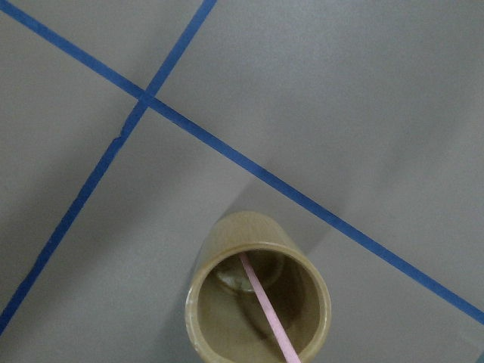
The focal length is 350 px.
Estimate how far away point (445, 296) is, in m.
0.332
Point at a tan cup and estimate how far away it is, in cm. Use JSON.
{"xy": [228, 325], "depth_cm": 24.4}
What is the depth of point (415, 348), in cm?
33.4
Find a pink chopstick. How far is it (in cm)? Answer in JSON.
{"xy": [288, 352], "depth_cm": 18.6}
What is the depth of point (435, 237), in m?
0.328
